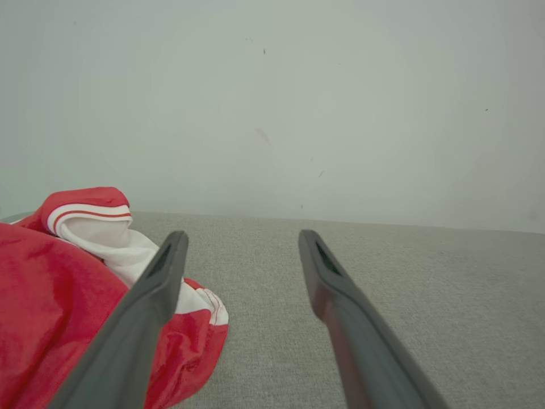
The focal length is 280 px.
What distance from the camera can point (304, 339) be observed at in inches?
8.99

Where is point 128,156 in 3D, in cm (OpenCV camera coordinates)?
(-32.7, -11.0, 59.9)

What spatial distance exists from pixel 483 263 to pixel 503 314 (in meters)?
0.13

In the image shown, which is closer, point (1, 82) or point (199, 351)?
point (199, 351)

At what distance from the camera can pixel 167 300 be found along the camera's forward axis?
0.08m

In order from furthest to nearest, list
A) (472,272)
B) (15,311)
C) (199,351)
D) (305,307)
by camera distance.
(472,272), (305,307), (199,351), (15,311)

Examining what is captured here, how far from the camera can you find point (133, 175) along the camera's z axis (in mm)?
617

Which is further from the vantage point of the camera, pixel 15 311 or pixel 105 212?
pixel 105 212

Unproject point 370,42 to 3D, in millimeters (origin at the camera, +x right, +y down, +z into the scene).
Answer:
(210, -350, 633)

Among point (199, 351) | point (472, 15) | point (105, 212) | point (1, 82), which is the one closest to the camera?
point (199, 351)

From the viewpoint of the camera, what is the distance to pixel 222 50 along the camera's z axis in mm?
568

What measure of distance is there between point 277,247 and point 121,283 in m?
0.21

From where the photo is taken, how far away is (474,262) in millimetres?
416

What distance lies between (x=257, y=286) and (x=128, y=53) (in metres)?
0.53

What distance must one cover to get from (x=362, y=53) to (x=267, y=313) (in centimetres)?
61.2

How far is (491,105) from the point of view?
2.476 feet

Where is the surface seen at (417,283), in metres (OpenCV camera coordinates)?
(0.165, 0.090, 0.333)

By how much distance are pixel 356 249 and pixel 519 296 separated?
19.5cm

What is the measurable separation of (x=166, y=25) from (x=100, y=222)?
0.49 metres

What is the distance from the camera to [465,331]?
0.27m

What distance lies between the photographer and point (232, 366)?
0.20 metres

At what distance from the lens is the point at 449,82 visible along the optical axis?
27.85 inches
